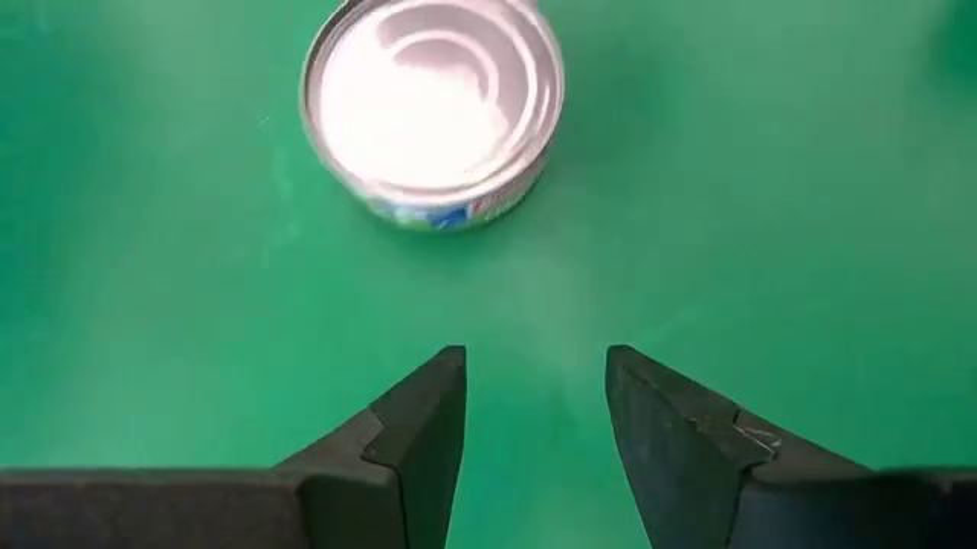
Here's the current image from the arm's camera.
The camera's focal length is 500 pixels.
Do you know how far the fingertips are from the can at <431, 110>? 8.7 cm
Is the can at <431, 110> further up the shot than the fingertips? yes
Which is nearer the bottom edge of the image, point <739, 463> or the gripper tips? point <739, 463>
